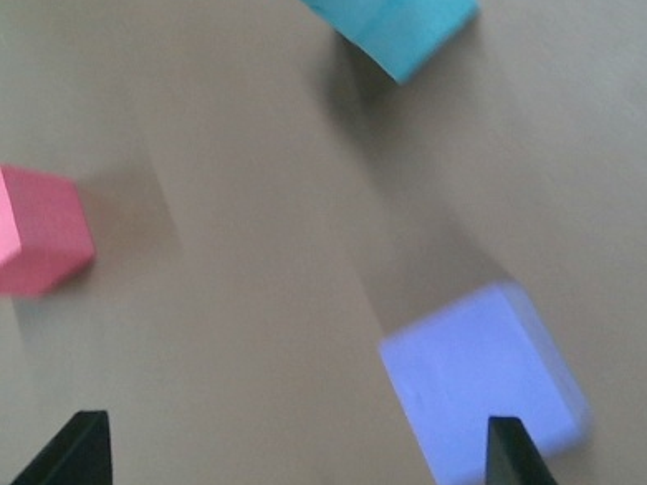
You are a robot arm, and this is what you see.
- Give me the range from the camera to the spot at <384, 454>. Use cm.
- approx. 33.3 cm
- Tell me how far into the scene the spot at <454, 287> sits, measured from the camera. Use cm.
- approx. 32.4 cm
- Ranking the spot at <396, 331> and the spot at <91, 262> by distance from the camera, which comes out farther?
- the spot at <91, 262>
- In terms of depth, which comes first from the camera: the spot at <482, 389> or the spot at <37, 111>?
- the spot at <482, 389>
